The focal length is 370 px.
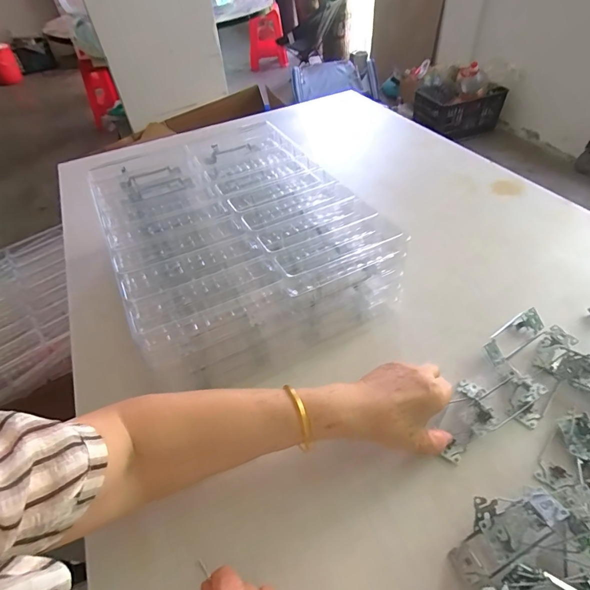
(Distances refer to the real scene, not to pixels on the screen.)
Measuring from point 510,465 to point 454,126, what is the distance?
7.539 ft

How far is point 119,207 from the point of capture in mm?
578

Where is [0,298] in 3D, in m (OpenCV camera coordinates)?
(-0.667, 0.009, 0.844)

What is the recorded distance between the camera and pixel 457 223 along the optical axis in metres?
0.691

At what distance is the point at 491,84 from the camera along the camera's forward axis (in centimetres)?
211.3

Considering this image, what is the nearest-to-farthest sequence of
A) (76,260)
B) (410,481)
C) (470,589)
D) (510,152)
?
(470,589) < (410,481) < (76,260) < (510,152)

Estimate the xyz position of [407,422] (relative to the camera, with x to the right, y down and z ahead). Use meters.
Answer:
(0.107, 0.122, 0.355)

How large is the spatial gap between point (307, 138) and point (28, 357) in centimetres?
83.9

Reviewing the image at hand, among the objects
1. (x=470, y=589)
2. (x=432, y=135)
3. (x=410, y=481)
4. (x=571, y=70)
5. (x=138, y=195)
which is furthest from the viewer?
(x=571, y=70)

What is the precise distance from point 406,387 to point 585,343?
1.032ft

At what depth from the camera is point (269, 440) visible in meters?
0.357

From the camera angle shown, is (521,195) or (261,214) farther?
(521,195)

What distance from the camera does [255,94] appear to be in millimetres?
1835

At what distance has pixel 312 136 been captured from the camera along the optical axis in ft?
3.386

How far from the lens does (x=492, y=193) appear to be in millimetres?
739

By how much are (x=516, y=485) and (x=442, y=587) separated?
0.129 meters

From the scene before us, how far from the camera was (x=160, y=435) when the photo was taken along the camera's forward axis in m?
0.336

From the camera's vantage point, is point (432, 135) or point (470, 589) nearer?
point (470, 589)

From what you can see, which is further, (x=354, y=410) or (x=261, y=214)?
(x=261, y=214)

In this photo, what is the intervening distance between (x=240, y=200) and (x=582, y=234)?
57.2 centimetres

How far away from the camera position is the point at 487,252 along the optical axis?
630 millimetres

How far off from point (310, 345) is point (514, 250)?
395 millimetres

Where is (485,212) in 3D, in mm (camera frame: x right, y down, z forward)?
(358, -155, 702)
